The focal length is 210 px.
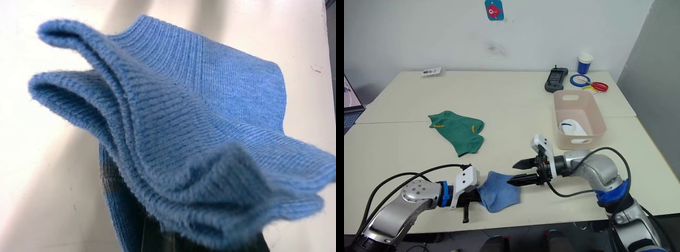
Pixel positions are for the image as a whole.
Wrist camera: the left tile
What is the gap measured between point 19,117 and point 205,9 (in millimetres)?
165

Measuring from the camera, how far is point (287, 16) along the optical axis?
187 mm

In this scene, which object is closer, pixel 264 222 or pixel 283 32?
pixel 264 222

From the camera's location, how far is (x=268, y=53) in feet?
0.534

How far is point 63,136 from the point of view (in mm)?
119

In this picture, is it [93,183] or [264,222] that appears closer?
[264,222]

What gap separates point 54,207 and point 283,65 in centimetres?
17.9

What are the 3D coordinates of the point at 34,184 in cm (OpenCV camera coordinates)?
(-7.0, 3.1, 10.7)

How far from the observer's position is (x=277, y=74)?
0.125 metres

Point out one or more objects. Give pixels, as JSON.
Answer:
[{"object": "stacked blue layers", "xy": [199, 131]}]

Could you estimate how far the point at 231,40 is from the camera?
0.543 feet

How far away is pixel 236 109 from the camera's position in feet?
0.338

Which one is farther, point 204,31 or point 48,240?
point 204,31

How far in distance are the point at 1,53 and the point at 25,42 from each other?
1.7 cm

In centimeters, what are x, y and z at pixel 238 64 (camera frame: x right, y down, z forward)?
(4.1, -3.6, 12.1)

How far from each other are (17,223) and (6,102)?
7.3cm

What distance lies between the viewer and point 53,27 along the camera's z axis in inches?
2.14

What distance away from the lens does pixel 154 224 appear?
0.058 metres
